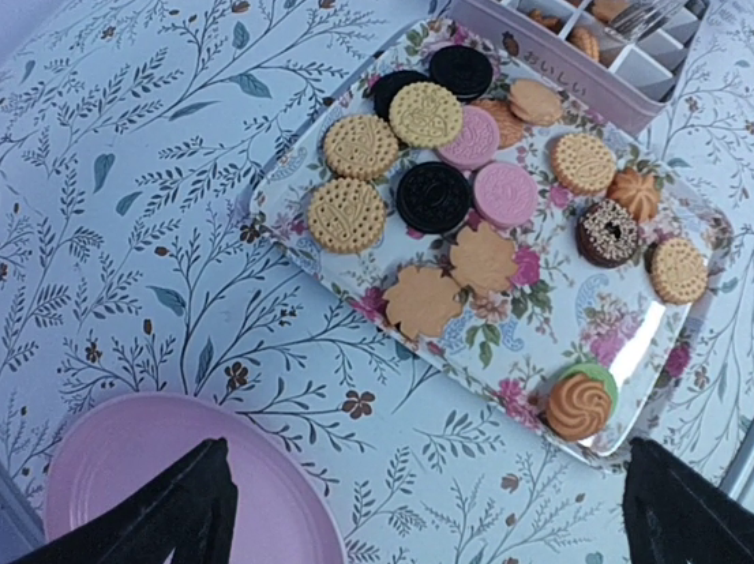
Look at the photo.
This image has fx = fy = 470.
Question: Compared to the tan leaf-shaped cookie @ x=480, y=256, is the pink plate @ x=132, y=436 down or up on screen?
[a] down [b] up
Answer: [a] down

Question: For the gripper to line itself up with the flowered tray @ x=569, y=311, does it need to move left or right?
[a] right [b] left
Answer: [a] right

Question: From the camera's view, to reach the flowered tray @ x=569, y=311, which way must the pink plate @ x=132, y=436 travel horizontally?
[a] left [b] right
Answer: [b] right

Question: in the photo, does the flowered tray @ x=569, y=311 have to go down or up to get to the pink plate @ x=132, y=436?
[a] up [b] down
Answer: [b] down

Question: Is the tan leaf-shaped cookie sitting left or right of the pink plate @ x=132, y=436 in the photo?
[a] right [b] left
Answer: [a] right

